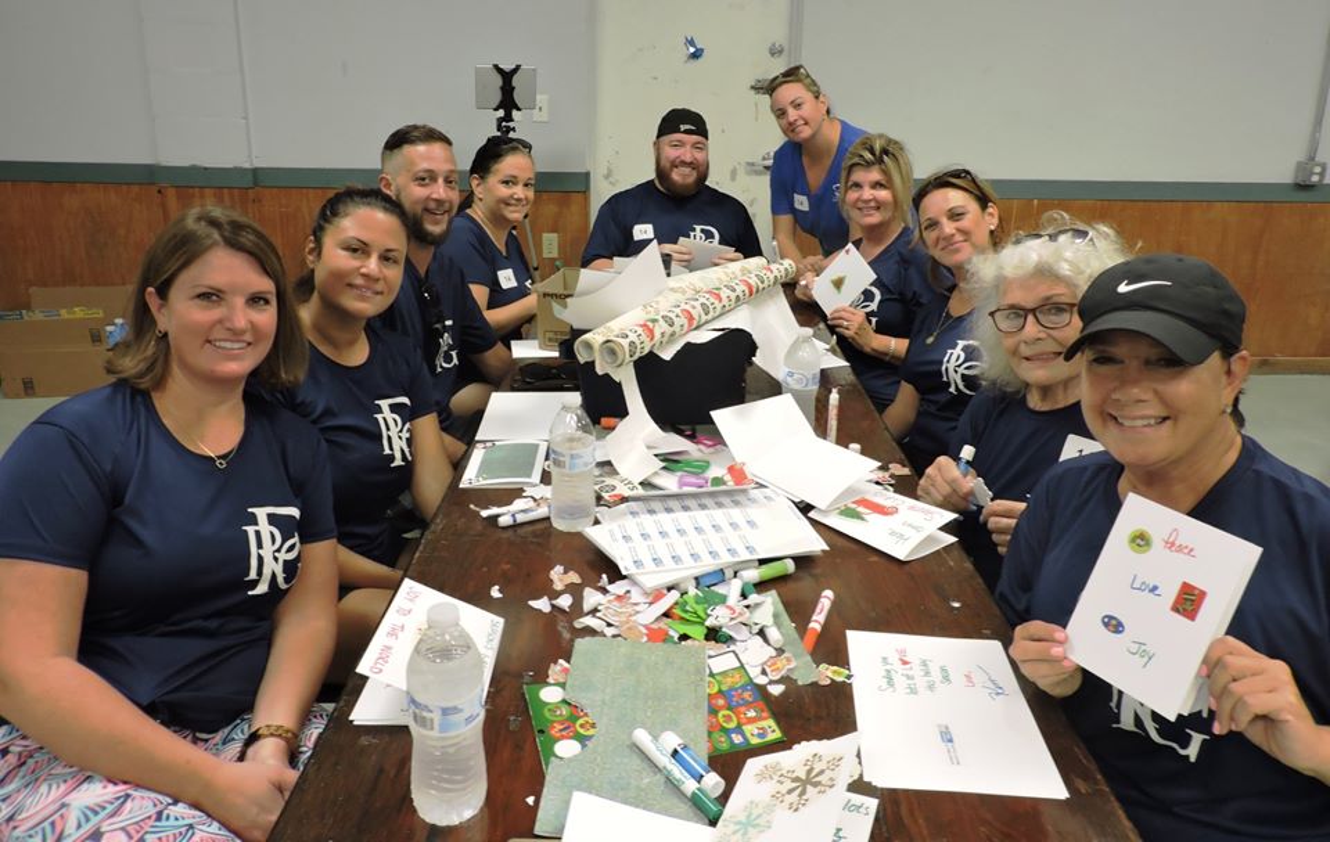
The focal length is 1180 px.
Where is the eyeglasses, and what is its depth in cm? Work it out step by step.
Position in the image: (1041, 315)
Endpoints: (989, 317), (1075, 310)
Apparent span = √((1075 - 989)² + (317 - 310)²) = 86 px
Real span ≈ 13.0 cm
Distance = focal length · real span / apparent span = 1180 · 13.0 / 86 = 178.4 cm
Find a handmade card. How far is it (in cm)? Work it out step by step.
Position in the image: (1158, 605)
Endpoints: (1128, 691), (1186, 517)
Apparent span = √((1186 - 1128)² + (691 - 517)²) = 183 px
Real span ≈ 19.1 cm
Distance = focal length · real span / apparent span = 1180 · 19.1 / 183 = 123.2 cm
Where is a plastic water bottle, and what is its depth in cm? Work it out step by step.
Position in the image: (448, 719)
Endpoints: (445, 603), (448, 824)
Apparent span = √((448 - 445)² + (824 - 603)²) = 221 px
Real span ≈ 22.6 cm
Distance = focal length · real span / apparent span = 1180 · 22.6 / 221 = 120.7 cm
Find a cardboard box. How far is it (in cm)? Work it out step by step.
Position in the image: (83, 299)
Endpoints: (28, 295), (128, 301)
Apparent span = √((128 - 28)² + (301 - 295)²) = 100 px
Real span ≈ 36.8 cm
Distance = focal length · real span / apparent span = 1180 · 36.8 / 100 = 434.2 cm
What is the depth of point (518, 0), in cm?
415.2
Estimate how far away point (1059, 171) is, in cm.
448.6
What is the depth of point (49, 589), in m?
1.425
